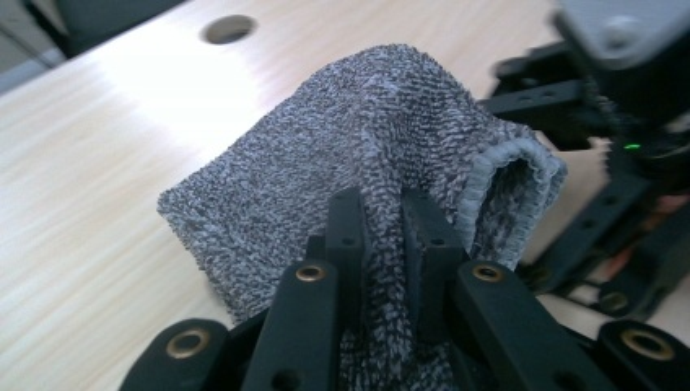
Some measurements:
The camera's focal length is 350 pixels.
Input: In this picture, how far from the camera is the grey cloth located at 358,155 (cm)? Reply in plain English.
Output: The distance between the lens and the grey cloth located at 358,155 is 9.8 cm.
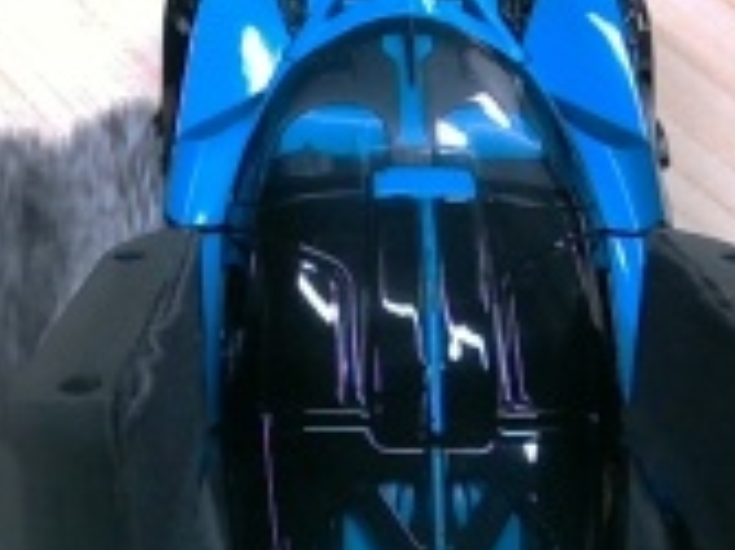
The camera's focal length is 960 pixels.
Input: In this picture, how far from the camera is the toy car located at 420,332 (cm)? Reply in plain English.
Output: The distance between the lens and the toy car located at 420,332 is 8.5 cm.
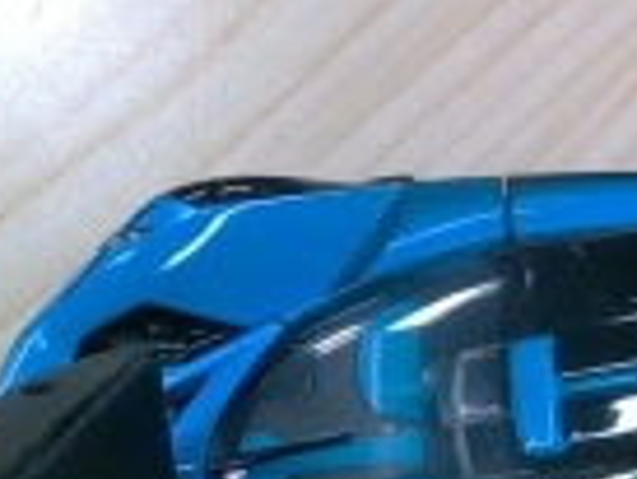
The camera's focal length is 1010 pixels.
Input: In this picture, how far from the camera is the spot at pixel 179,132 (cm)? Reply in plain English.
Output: The distance between the lens and the spot at pixel 179,132 is 15.4 cm.
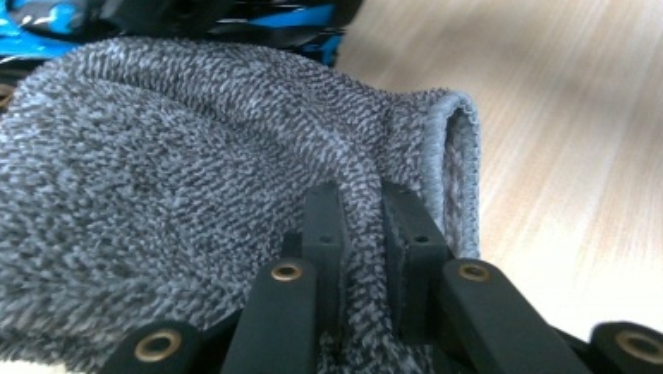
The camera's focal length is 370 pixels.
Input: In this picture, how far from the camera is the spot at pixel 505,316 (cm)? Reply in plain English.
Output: The distance between the lens and the spot at pixel 505,316 is 5.8 cm.
